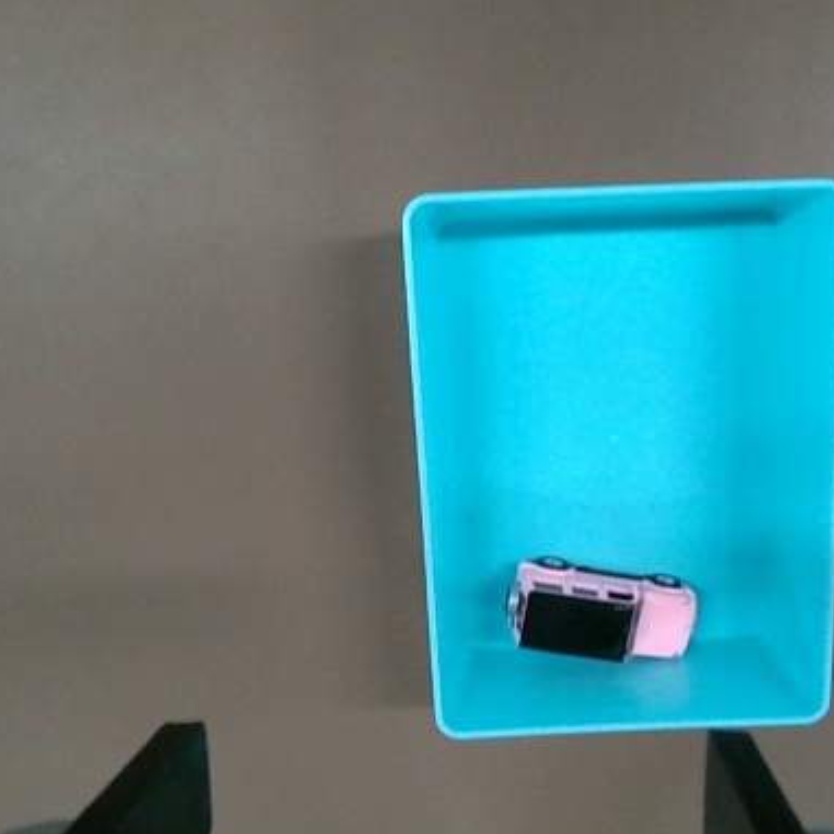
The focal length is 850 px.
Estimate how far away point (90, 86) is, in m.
0.49
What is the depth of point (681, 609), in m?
0.54
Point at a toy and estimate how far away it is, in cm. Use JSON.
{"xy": [565, 609], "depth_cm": 52.0}
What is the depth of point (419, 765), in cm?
58.7
